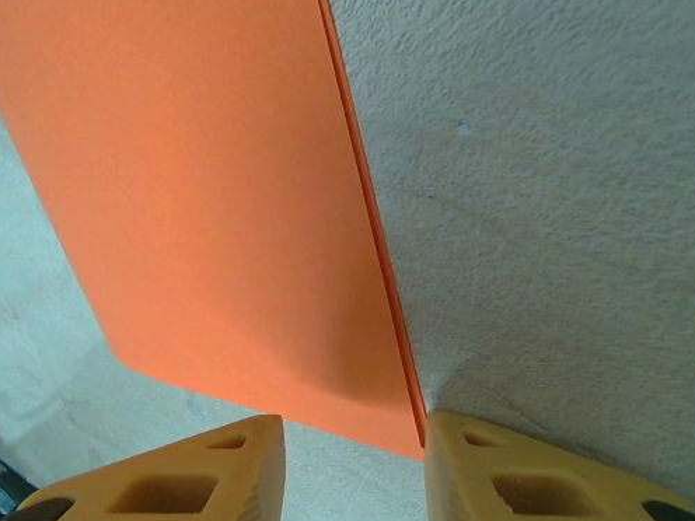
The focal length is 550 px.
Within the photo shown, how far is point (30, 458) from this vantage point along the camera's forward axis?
0.351 m

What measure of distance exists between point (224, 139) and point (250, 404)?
67 millimetres

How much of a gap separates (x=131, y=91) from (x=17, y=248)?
0.099m

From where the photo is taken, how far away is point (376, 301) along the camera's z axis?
0.086 m

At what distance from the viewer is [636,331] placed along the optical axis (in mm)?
63

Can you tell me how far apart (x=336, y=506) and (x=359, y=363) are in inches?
2.06

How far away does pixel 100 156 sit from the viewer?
0.365 feet

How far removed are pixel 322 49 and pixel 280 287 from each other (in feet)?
0.146

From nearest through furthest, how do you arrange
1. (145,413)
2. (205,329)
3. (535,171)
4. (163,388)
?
(535,171)
(205,329)
(163,388)
(145,413)

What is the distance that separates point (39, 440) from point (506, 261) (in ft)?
1.024

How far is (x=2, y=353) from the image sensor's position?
249 millimetres

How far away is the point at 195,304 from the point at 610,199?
0.089 m

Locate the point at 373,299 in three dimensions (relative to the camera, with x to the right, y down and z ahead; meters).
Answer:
(0.004, 0.006, 0.086)

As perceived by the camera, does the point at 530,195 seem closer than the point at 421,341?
Yes

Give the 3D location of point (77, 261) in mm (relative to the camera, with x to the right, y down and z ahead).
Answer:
(-71, 0, 145)

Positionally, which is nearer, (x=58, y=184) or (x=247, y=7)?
(x=247, y=7)

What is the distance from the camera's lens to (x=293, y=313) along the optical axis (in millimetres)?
100

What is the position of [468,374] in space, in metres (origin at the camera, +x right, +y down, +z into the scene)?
(0.018, 0.017, 0.082)

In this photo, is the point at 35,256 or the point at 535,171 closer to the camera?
the point at 535,171

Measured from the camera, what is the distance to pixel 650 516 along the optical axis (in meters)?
0.061

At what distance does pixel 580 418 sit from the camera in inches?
2.91

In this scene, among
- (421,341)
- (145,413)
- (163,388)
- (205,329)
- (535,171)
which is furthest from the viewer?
(145,413)

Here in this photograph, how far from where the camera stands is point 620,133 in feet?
0.173
